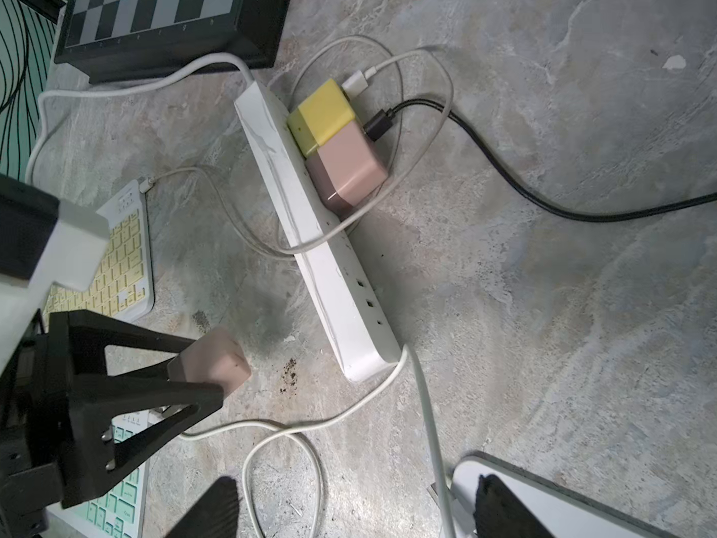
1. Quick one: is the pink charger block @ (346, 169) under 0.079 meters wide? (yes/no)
yes
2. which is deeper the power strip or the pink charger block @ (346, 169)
the pink charger block
